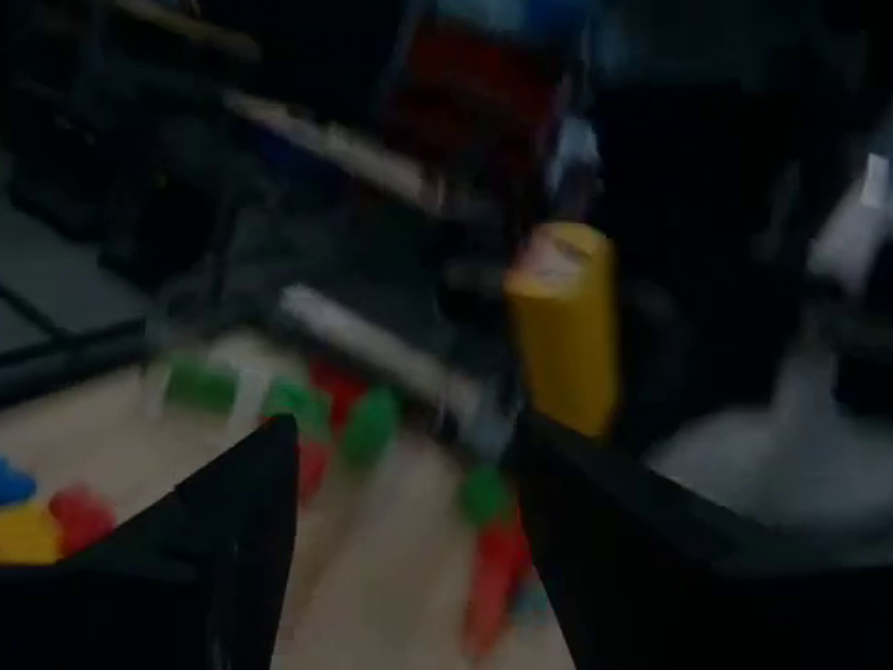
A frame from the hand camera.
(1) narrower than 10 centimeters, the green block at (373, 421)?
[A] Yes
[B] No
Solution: A
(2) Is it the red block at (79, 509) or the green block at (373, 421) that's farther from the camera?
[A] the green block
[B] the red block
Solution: A
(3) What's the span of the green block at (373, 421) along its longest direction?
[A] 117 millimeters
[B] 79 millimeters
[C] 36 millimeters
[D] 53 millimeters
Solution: B
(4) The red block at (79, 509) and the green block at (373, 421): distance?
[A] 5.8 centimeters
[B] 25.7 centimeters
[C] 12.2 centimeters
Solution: B
